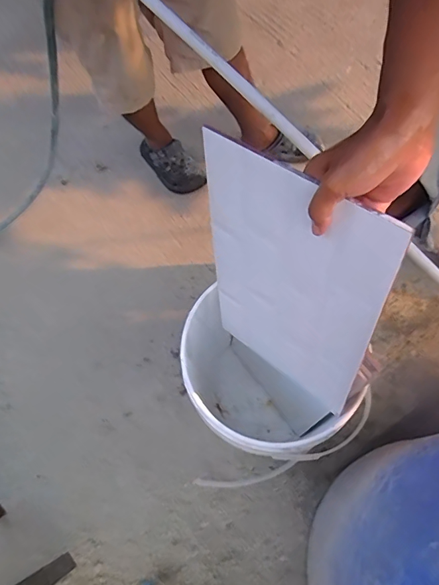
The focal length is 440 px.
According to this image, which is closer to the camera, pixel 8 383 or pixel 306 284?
pixel 306 284

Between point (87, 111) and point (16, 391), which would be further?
point (87, 111)

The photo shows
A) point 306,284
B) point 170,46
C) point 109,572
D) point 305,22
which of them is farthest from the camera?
point 305,22

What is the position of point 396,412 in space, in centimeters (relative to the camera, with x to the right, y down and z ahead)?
(41.0, 27.8, 101.7)

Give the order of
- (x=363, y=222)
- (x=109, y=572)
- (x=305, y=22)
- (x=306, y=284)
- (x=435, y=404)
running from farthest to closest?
(x=305, y=22) → (x=435, y=404) → (x=109, y=572) → (x=306, y=284) → (x=363, y=222)

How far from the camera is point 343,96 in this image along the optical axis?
4.694ft

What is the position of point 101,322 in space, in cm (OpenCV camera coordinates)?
(-31.0, 7.9, 114.8)

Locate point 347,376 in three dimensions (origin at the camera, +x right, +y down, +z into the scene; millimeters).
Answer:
(169, 111, 579)

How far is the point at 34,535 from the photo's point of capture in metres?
0.915

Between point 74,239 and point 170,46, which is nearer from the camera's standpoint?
point 170,46

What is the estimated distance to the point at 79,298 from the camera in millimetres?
1172

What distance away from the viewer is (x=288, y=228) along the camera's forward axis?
47.6 centimetres

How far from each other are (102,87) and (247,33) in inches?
36.30

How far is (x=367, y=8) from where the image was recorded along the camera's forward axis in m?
1.585

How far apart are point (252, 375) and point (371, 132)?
72.5cm

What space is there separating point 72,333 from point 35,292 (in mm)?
159

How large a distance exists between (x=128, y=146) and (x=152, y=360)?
70.1cm

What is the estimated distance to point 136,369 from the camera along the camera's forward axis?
1.087 metres

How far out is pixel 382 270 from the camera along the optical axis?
411 mm

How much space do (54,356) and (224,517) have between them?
565mm

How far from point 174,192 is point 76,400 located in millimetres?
638

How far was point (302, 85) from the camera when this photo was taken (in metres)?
1.473

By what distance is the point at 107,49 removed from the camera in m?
0.855
